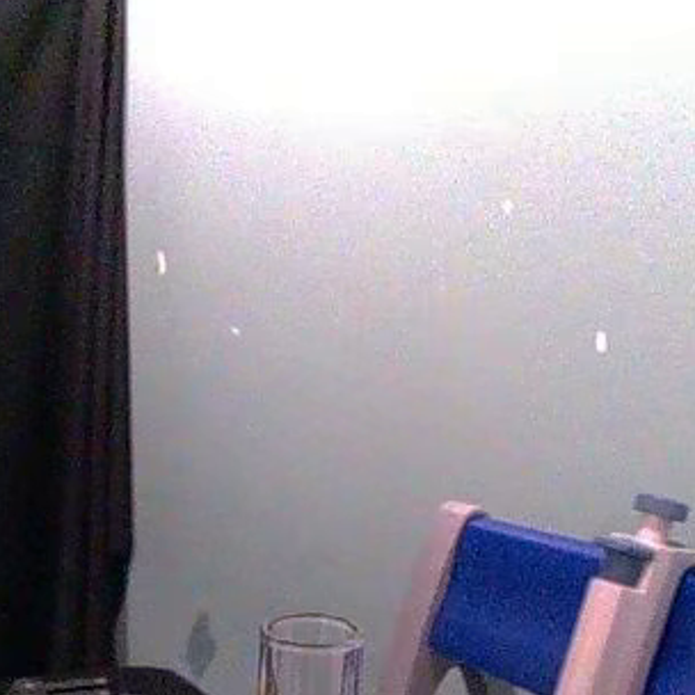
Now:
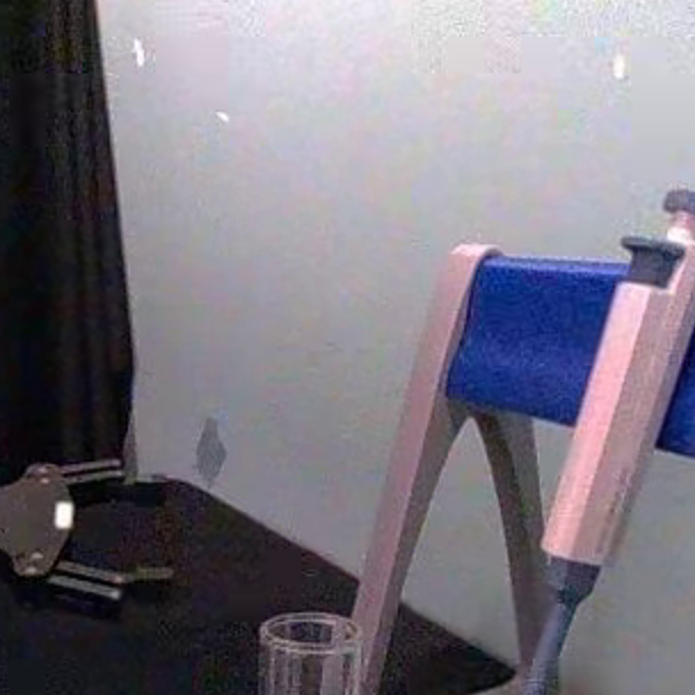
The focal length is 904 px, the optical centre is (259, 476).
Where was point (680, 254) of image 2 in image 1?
[649, 557]
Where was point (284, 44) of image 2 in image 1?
[295, 275]
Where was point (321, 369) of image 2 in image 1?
[313, 578]
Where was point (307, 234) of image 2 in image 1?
[307, 448]
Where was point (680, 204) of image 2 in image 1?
[648, 508]
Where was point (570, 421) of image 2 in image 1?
out of view
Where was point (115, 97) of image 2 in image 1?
[136, 297]
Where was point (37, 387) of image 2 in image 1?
[35, 564]
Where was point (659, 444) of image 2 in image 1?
out of view
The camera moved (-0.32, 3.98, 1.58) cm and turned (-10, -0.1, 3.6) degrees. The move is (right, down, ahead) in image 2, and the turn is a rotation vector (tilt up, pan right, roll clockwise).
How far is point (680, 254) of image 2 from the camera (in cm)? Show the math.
In image 1: (649, 557)
Lens distortion: small
Corrected for the turn = (649, 557) rotated by (10, 0.1, -3.6) degrees = (651, 374)
Disparity in y = 374 - 254 = 120 px
Pixels from centre = 374 - 476 = -102 px
Depth = (focal length * move down - pixels from centre * move ahead) / disparity = (904 * 3.98 - (-102) * 1.58) / 120 = (3597.92 - (-161.16)) / 120 = 3759.08 / 120 = 31.3 cm
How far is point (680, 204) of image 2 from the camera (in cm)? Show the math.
In image 1: (648, 508)
Lens distortion: small
Corrected for the turn = (648, 508) rotated by (10, 0.1, -3.6) degrees = (651, 324)
Disparity in y = 324 - 204 = 120 px
Pixels from centre = 324 - 476 = -152 px
Depth = (focal length * move down - pixels from centre * move ahead) / disparity = (904 * 3.98 - (-152) * 1.58) / 120 = (3597.92 - (-240.16)) / 120 = 3838.08 / 120 = 32.0 cm
